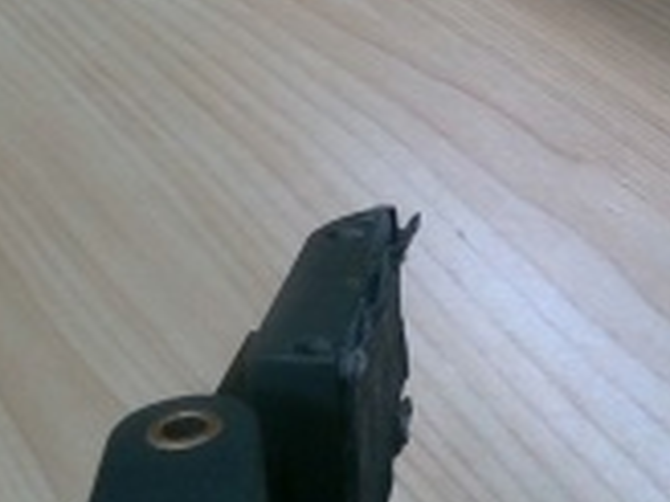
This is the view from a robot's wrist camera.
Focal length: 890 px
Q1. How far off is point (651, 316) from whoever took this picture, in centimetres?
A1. approx. 18.7 cm

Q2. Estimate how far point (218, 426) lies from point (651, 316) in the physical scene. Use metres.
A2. approx. 0.138 m

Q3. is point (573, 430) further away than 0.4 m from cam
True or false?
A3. false

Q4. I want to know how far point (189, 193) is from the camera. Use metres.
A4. approx. 0.244 m

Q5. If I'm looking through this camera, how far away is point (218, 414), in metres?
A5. approx. 0.074 m

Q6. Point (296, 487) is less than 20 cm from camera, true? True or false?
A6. true

